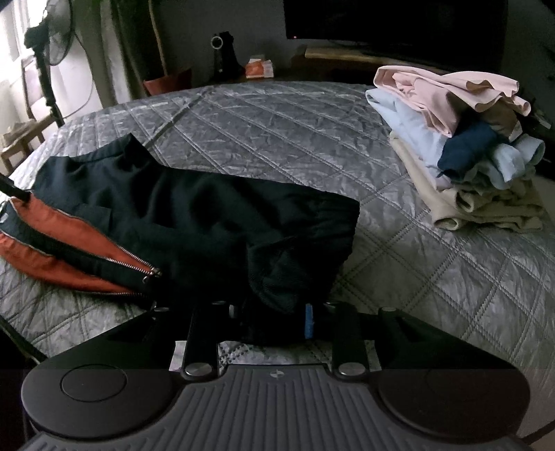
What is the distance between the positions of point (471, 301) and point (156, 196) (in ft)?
0.989

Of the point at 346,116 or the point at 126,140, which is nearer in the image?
the point at 126,140

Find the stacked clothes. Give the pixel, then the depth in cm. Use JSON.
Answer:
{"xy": [461, 149], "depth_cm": 15.8}

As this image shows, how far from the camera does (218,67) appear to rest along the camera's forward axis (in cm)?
101.3

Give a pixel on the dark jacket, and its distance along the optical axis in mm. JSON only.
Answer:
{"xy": [194, 222], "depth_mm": 211}

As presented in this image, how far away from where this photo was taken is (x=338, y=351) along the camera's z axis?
6.5 centimetres

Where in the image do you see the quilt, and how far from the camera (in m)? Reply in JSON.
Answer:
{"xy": [434, 295], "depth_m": 0.164}

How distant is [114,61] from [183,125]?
1.033 meters

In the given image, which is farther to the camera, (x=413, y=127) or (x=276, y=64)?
(x=276, y=64)

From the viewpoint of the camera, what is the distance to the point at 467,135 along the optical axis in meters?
0.160

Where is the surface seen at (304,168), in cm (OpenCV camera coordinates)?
(2.9, -7.3, 27.4)

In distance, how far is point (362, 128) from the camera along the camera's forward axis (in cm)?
33.8

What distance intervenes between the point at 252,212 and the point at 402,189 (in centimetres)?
16.0

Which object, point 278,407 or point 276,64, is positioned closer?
point 278,407

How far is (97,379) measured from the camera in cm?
4.4

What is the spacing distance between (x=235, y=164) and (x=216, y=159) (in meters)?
0.030

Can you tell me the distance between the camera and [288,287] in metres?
0.122

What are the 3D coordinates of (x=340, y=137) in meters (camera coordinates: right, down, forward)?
(0.084, -0.132, 0.321)

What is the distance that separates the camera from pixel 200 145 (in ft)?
1.092

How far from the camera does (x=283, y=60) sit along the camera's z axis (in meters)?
1.120
